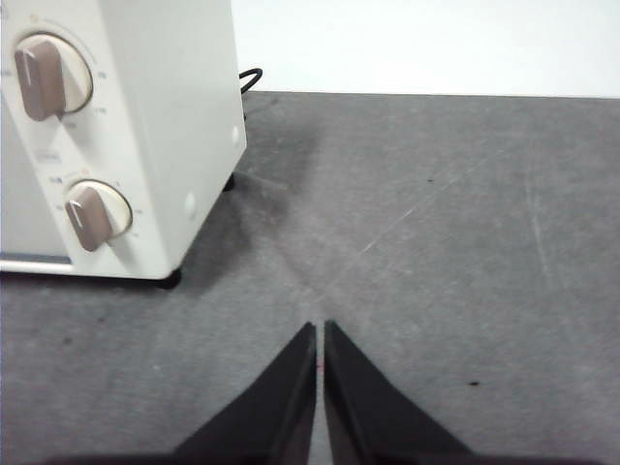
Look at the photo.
How far back from the lens is pixel (467,359)?

25.3 cm

Is distance camera to pixel (148,239) smaller than 10 cm? Yes or no?

No

If you stretched a string from pixel (36,271) straight to pixel (148,239), how long would it be?

8.8 cm

Has pixel (36,271) got more than 20 cm of space between it and the camera? Yes or no?

Yes

Give the 3D distance separating pixel (65,87) and pixel (365,281).

21.2 cm

Work out whether pixel (365,281) or pixel (65,87) is the more distant one.

Pixel (365,281)

Looking at this photo, what's the depth of pixel (48,81)?

19.8 cm

